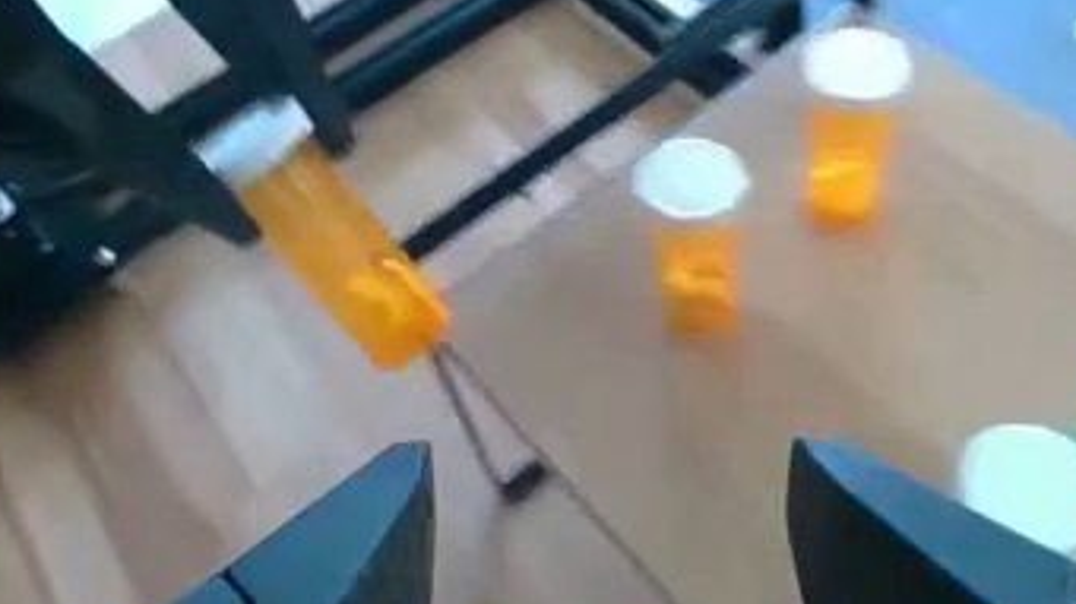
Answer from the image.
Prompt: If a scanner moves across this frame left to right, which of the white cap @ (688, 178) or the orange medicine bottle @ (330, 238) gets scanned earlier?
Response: the orange medicine bottle

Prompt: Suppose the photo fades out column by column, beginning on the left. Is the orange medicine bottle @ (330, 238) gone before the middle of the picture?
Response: yes

